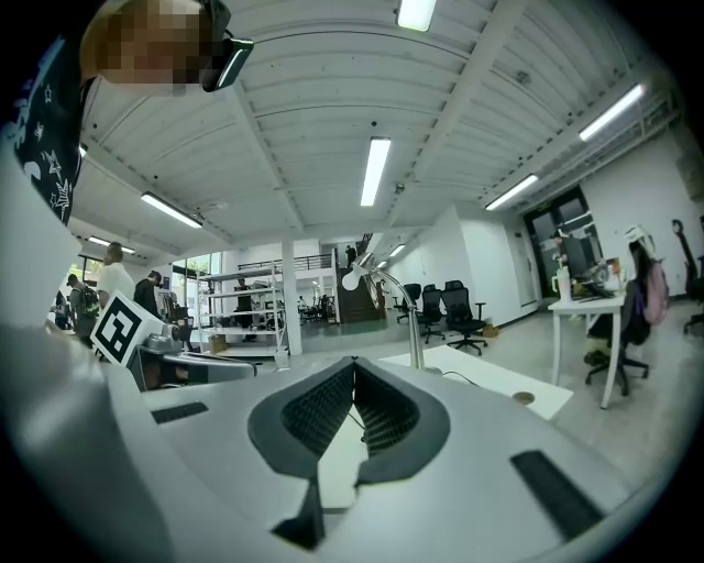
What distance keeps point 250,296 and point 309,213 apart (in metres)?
2.228

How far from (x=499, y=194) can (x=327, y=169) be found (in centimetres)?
329.7

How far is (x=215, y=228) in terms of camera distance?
2933 mm

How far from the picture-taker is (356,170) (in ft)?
7.247

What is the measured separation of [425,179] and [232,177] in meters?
3.003

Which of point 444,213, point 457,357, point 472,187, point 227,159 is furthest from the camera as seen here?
point 444,213

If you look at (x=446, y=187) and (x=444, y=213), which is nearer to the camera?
(x=446, y=187)

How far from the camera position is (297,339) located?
3.349 m

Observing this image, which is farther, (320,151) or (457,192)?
(457,192)

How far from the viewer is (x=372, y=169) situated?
5.588ft

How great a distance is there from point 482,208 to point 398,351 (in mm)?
3585

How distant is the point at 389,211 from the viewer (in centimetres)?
348.1

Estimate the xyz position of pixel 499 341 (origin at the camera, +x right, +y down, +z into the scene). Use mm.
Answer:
(2482, 1084, 2196)

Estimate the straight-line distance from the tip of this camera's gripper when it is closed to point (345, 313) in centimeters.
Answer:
530.1

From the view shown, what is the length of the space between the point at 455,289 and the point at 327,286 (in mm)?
3471

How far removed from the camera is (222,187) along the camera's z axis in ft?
6.488

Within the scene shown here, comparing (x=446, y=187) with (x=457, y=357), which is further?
(x=446, y=187)

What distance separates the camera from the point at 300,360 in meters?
2.915

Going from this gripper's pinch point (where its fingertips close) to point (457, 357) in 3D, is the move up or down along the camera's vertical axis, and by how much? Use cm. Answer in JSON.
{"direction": "down", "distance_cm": 27.2}

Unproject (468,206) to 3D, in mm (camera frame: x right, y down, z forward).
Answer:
(2490, -1567, 3062)

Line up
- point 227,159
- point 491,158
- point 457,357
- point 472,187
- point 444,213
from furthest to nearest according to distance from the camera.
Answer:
point 444,213, point 472,187, point 491,158, point 227,159, point 457,357

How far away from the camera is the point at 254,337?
3617 millimetres

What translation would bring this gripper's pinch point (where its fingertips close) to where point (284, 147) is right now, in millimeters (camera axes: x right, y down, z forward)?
(-830, -1617, 1513)

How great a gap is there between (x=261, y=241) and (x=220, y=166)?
214.7cm

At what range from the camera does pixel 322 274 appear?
4.909 meters

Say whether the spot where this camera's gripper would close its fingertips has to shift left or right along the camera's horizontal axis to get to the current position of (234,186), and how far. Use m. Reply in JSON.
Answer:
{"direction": "left", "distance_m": 1.806}

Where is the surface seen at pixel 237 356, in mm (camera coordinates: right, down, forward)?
(-2295, 1554, 2701)
